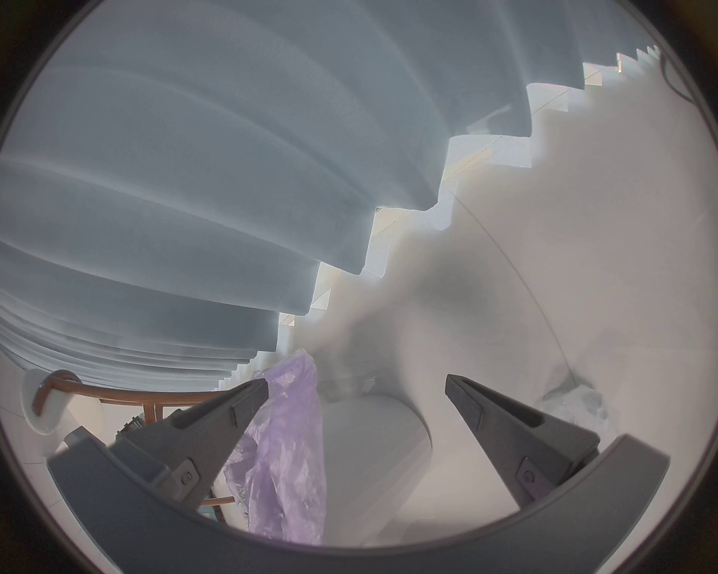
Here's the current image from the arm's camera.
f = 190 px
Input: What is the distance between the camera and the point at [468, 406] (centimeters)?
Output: 7.2
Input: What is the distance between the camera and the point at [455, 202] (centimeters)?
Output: 30.7
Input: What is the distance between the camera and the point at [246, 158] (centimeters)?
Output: 18.8
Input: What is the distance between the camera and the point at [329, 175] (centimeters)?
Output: 28.3
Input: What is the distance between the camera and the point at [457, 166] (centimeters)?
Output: 31.2
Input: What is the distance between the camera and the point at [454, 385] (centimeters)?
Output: 8.6
